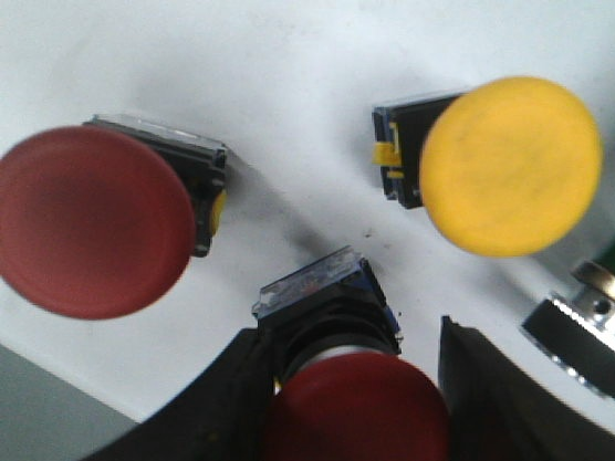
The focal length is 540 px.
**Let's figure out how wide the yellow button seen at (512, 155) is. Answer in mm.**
37

